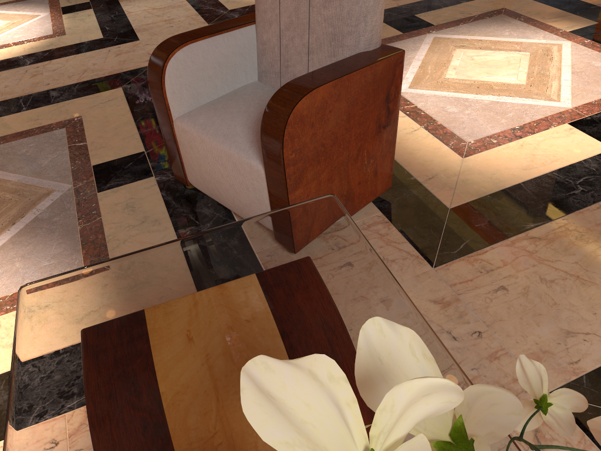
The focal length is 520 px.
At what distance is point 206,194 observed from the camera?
202cm

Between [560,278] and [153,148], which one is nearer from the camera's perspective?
[560,278]

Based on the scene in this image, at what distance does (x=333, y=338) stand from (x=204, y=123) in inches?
44.6

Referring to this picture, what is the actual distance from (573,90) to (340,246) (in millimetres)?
2018

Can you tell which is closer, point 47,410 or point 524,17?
point 47,410

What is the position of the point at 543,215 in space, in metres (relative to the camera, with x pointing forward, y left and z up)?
(1.85, -0.87, -0.04)

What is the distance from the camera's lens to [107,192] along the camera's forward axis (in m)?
2.21

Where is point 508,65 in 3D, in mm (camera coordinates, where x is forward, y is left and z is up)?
(2828, -1132, 757)

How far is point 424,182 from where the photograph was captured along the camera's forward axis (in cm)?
207

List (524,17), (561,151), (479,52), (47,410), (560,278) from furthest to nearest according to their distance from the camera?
(524,17) → (479,52) → (561,151) → (560,278) → (47,410)

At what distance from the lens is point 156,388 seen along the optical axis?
0.87 m

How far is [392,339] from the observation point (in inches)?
15.4

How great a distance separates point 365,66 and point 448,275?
2.33 ft

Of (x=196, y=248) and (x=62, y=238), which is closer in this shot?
(x=196, y=248)

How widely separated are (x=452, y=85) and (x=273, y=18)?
4.00 ft

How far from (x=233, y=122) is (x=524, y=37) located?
2.17 meters

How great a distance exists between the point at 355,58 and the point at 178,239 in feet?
2.80

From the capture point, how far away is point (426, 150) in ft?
7.37

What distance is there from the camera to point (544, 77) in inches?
106

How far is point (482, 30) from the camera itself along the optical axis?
3.24 m

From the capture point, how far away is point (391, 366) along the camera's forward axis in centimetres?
38

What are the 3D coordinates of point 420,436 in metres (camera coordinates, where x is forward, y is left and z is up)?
(0.31, -0.07, -0.14)

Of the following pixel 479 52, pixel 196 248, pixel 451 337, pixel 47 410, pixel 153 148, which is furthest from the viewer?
pixel 479 52
